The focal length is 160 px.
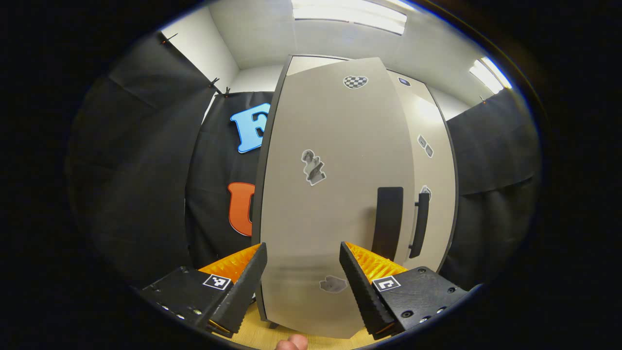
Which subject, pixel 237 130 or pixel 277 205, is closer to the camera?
pixel 277 205

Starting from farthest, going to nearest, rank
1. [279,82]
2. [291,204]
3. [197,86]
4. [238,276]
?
[197,86]
[279,82]
[291,204]
[238,276]

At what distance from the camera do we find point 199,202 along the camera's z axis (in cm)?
61.4

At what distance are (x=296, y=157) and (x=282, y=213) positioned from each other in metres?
0.11

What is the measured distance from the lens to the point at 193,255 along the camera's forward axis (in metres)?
0.54

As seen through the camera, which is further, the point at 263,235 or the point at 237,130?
the point at 237,130

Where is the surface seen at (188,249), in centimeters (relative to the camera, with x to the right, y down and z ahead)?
(-61.9, 41.9, 52.7)

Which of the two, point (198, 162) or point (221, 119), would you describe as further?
point (221, 119)

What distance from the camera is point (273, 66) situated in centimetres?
149.8

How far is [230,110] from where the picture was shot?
82.3cm

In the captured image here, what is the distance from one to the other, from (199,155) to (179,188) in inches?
9.28

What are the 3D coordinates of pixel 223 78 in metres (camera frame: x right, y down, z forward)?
(-1.002, -1.303, 1.232)

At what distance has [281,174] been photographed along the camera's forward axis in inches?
10.39

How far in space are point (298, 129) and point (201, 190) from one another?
0.65m

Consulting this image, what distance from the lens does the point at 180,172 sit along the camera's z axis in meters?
0.55

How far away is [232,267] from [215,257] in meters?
0.78

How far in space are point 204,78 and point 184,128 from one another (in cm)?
40.3

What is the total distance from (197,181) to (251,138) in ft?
1.32

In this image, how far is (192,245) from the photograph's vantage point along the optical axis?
562 millimetres

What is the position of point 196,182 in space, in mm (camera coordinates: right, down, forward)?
(-568, 29, 630)

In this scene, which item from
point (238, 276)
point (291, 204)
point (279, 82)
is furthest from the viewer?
point (279, 82)

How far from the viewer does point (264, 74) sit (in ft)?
4.84

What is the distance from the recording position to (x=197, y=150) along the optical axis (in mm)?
665
